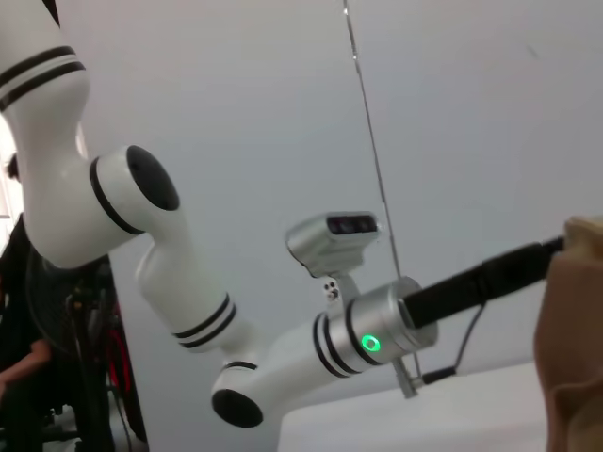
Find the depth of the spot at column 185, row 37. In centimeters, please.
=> 79.5 cm
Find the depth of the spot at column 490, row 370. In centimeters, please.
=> 81.5 cm
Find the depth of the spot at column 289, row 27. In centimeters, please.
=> 79.5 cm
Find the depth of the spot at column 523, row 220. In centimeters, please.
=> 81.5 cm
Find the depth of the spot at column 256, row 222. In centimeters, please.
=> 80.9 cm
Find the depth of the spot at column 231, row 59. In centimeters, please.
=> 79.7 cm
